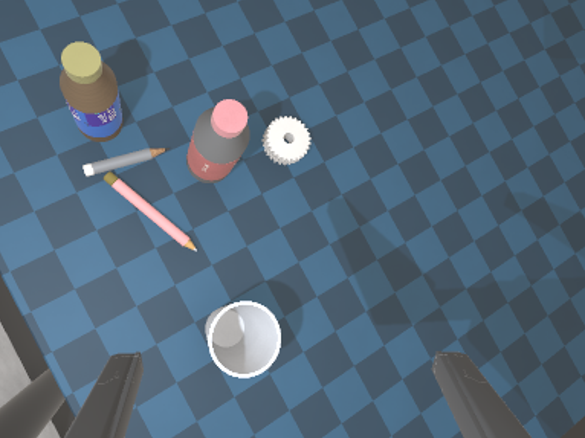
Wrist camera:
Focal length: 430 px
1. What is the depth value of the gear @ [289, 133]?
approximately 50.8 centimeters
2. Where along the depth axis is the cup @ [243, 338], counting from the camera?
approximately 46.2 centimeters
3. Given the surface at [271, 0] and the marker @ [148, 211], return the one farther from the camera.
the surface at [271, 0]
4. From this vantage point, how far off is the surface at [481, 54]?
approximately 64.2 centimeters
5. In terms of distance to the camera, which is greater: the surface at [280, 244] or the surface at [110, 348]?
the surface at [280, 244]
